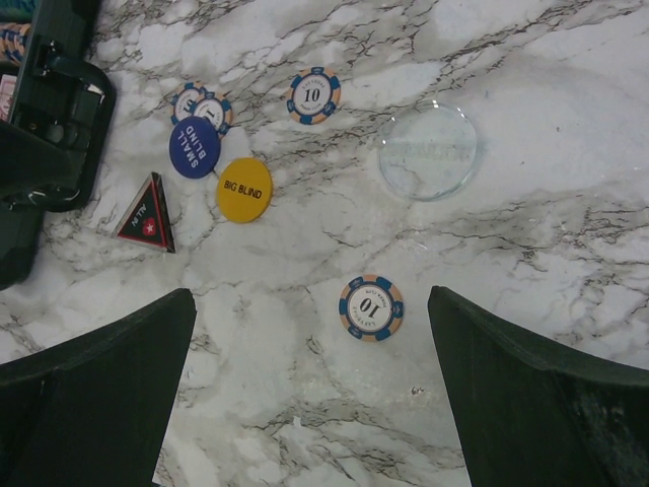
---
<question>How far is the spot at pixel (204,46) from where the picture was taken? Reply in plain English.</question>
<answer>The depth of the spot at pixel (204,46) is 12.7 in.</answer>
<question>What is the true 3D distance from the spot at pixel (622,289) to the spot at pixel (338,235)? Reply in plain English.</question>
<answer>In the real scene, the spot at pixel (622,289) and the spot at pixel (338,235) are separated by 6.0 in, point to point.</answer>
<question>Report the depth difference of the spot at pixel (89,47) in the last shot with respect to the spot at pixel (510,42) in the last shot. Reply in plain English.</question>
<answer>The range offset of the spot at pixel (89,47) in the last shot beyond the spot at pixel (510,42) in the last shot is 6.5 in.</answer>
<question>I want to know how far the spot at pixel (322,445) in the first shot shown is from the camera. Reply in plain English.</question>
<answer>The camera depth at the spot at pixel (322,445) in the first shot shown is 9.7 in.</answer>
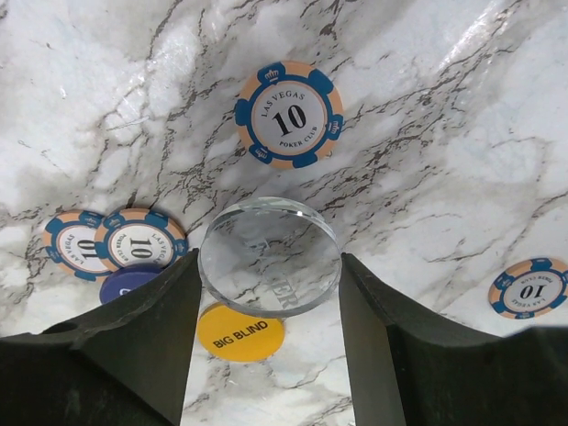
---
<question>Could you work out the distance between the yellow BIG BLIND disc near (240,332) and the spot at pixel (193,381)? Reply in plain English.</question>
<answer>Taking depth into account, the yellow BIG BLIND disc near (240,332) and the spot at pixel (193,381) are 2.4 in apart.</answer>
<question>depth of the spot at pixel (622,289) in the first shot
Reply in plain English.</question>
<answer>The spot at pixel (622,289) in the first shot has a depth from the camera of 7.5 in.</answer>
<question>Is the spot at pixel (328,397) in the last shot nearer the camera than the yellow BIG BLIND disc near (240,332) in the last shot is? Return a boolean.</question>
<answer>false</answer>
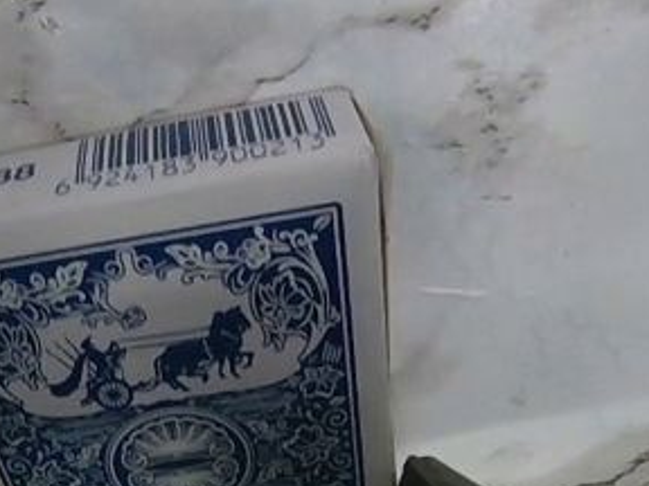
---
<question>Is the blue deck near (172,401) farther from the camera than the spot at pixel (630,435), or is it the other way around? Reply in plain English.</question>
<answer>Checking the blue deck near (172,401) against the spot at pixel (630,435), the farther from the camera turns out to be the spot at pixel (630,435).</answer>
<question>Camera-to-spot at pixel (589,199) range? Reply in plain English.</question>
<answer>From where the picture was taken, the spot at pixel (589,199) is about 5.4 in away.</answer>
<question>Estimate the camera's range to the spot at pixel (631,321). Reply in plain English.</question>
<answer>The distance between the lens and the spot at pixel (631,321) is 6.0 in.</answer>
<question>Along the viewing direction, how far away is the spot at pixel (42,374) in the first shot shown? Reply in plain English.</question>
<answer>The depth of the spot at pixel (42,374) in the first shot shown is 2.9 in.</answer>
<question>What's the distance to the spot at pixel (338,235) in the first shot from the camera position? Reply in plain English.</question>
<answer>Relative to the camera, the spot at pixel (338,235) in the first shot sits at a depth of 10.0 in.</answer>
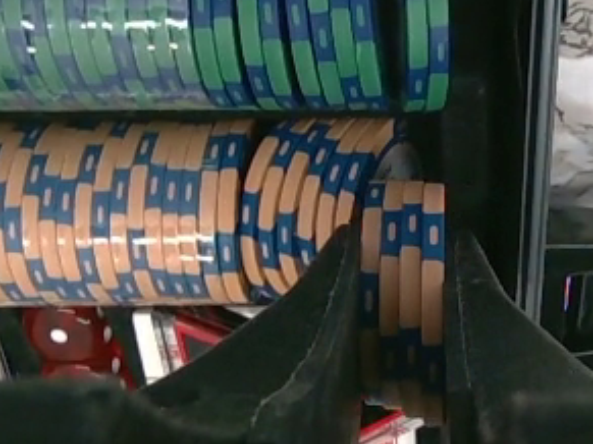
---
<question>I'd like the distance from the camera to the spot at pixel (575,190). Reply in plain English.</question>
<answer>The depth of the spot at pixel (575,190) is 7.5 in.</answer>
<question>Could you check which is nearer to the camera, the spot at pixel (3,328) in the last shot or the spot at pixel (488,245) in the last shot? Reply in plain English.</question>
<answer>Comparing how far the spot at pixel (3,328) in the last shot and the spot at pixel (488,245) in the last shot are from the camera, the nearer is the spot at pixel (488,245) in the last shot.</answer>
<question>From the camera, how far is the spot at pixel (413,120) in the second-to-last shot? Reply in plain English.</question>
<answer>The spot at pixel (413,120) in the second-to-last shot appears at a camera distance of 5.0 in.</answer>
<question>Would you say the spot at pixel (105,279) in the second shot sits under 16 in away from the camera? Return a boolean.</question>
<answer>true</answer>
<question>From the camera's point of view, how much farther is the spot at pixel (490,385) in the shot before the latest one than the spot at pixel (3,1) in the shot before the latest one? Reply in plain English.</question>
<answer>The offset in depth of the spot at pixel (490,385) in the shot before the latest one relative to the spot at pixel (3,1) in the shot before the latest one is 1.8 in.</answer>
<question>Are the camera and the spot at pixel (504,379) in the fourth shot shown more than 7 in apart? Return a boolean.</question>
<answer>false</answer>
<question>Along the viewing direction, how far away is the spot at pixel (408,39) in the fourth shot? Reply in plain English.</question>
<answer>Relative to the camera, the spot at pixel (408,39) in the fourth shot sits at a depth of 5.0 in.</answer>
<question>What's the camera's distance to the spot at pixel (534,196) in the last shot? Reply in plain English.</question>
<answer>The estimated depth of the spot at pixel (534,196) in the last shot from the camera is 5.3 in.</answer>
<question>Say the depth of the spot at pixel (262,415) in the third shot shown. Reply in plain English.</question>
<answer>The camera depth at the spot at pixel (262,415) in the third shot shown is 5.0 in.</answer>
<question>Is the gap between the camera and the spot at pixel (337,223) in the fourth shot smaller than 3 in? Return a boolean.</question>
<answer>false</answer>
